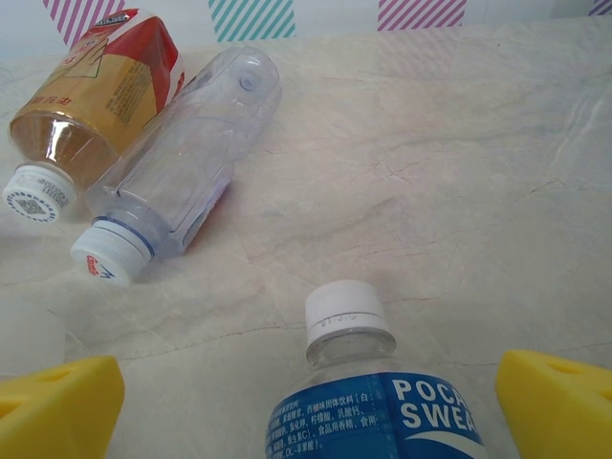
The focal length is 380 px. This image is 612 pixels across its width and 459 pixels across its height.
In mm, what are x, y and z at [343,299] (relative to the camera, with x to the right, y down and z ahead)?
(15, 25, 136)

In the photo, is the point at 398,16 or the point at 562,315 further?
the point at 398,16

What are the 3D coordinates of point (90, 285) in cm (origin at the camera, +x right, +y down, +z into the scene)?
(-11.6, 3.0, 20.4)

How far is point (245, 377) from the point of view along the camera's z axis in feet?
0.542

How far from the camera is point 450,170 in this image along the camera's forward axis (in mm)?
240

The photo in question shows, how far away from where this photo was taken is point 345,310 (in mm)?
131

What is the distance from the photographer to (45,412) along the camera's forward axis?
6.8 cm

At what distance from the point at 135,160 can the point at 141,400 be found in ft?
0.394

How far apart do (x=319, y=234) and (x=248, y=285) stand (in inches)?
1.96

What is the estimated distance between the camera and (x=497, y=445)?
0.141m

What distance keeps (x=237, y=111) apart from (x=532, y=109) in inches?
8.52

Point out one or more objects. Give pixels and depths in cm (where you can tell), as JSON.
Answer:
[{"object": "blue-label bottle", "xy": [382, 406], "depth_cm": 9.7}, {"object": "clear bottle", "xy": [186, 158]}, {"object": "tea bottle", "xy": [96, 96], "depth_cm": 22.6}]

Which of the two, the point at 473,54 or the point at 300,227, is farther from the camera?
the point at 473,54

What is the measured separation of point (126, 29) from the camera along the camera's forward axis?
269mm

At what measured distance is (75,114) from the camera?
0.213m

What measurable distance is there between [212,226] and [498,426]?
0.172 metres

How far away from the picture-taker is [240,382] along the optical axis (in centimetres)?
16.4

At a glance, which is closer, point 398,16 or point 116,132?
point 116,132
